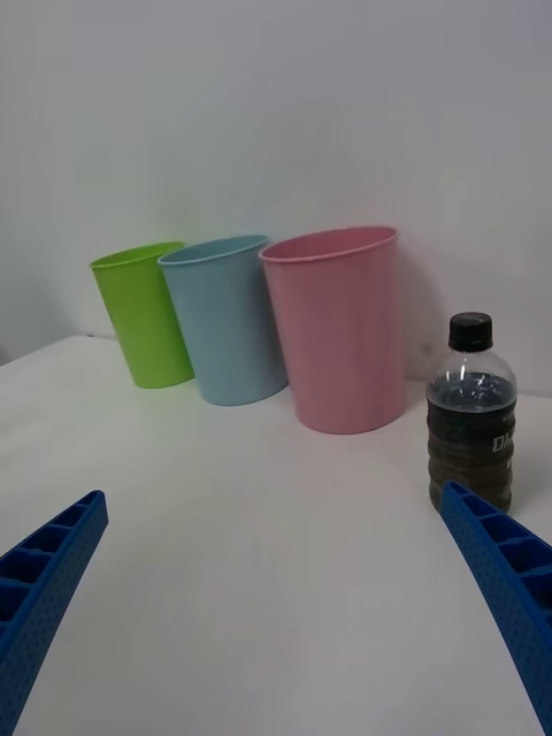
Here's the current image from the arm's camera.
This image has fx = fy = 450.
width (the tall pink bin at (338, 313)) (inches): 5.5
true length of the tall pink bin at (338, 313) (inches): 10.4
closest between the light blue bin at (223, 307) and the tall pink bin at (338, 313): tall pink bin
